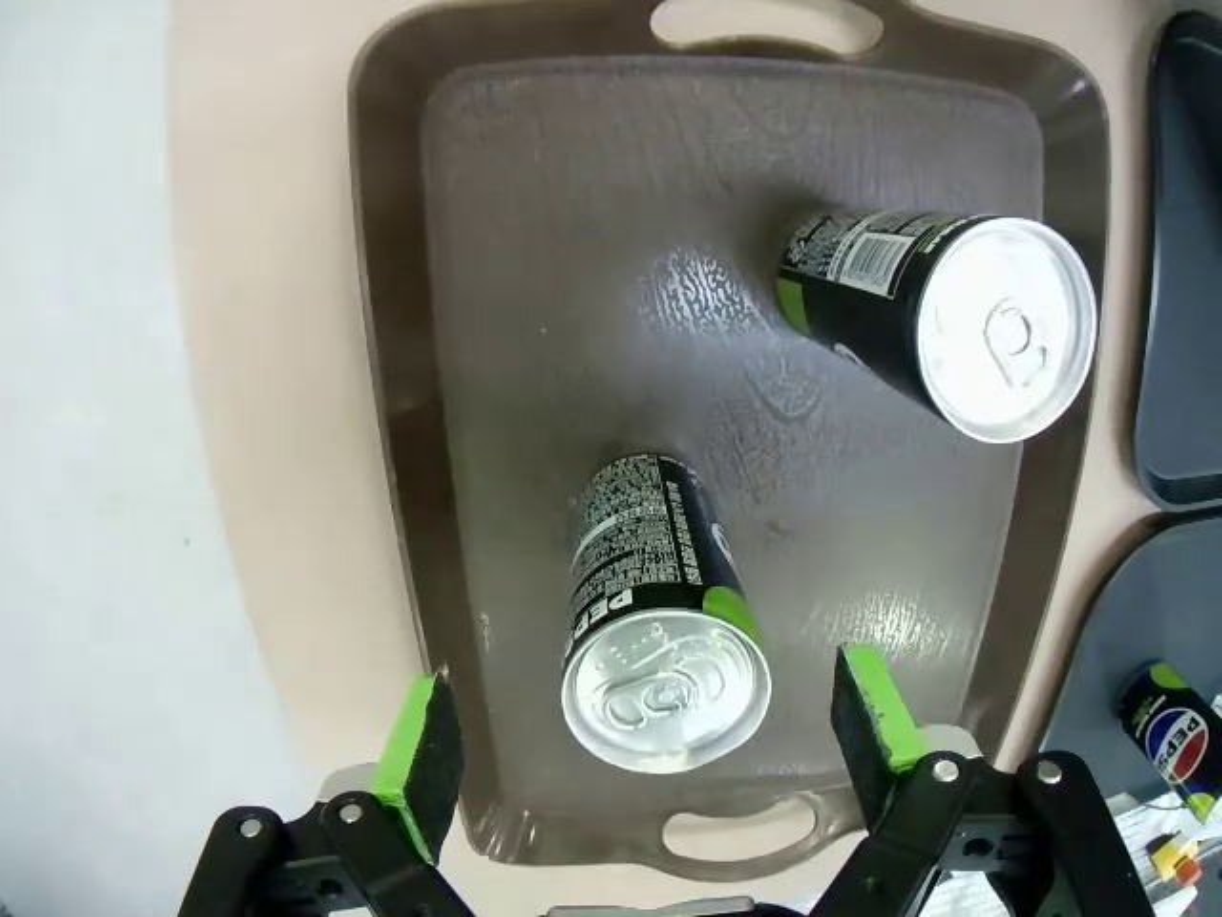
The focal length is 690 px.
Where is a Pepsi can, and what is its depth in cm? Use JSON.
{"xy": [663, 616], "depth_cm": 15.5}
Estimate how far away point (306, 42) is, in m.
0.194
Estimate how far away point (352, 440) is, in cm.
25.8
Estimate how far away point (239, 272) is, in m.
0.226
